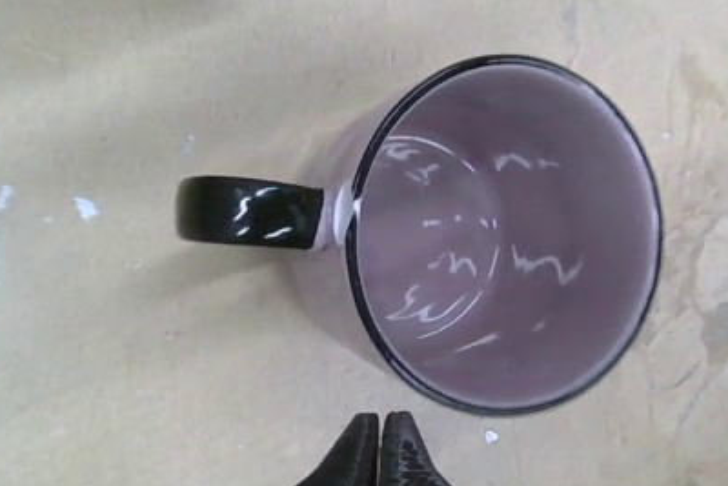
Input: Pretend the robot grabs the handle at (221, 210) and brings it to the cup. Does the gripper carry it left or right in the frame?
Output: right
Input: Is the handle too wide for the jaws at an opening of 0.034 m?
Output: no
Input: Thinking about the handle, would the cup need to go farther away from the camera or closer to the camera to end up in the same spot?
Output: closer
